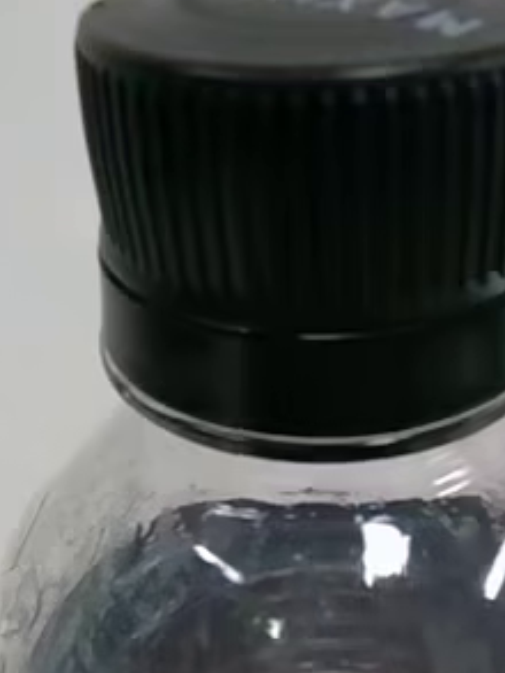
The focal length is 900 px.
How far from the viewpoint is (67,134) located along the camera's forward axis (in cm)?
33.3

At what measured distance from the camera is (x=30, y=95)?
1.086 feet

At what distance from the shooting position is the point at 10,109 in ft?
1.087

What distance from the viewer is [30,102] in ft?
1.087

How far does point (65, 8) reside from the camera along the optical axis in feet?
1.066

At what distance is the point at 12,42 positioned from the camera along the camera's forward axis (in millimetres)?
327
